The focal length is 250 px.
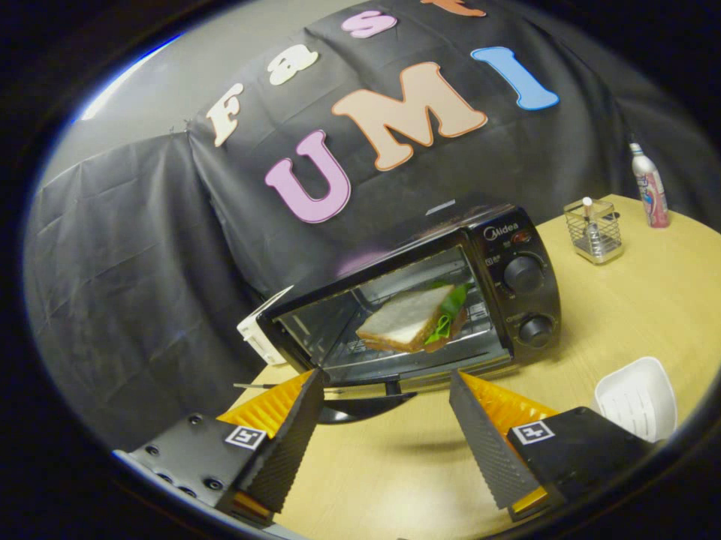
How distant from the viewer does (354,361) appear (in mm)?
333

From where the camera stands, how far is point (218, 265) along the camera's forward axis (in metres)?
0.886

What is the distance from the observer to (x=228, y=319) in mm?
840

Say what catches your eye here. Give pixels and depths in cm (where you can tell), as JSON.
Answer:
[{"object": "bottle", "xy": [649, 187]}, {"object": "wire holder", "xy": [594, 229]}, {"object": "white dish", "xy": [638, 397]}, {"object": "black toaster oven", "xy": [504, 255], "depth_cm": 17.6}, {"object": "sandwich", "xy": [414, 319], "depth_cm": 26.4}]

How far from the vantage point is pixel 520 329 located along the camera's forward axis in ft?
0.639

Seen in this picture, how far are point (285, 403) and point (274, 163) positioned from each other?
0.891 meters

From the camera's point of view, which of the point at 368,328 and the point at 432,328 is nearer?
the point at 432,328

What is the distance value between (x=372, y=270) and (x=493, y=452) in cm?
18.1

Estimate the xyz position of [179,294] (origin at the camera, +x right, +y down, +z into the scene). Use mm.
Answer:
(-665, 90, 710)

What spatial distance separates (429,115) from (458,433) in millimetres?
771

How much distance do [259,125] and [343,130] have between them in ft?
1.243

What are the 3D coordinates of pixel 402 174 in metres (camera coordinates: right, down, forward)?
(0.111, -0.313, 0.643)

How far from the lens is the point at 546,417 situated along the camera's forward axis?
6.3 centimetres

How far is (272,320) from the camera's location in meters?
0.282

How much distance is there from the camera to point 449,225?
0.207 metres

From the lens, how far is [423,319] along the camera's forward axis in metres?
0.254

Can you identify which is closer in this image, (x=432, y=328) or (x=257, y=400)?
(x=257, y=400)

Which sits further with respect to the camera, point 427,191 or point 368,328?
point 427,191
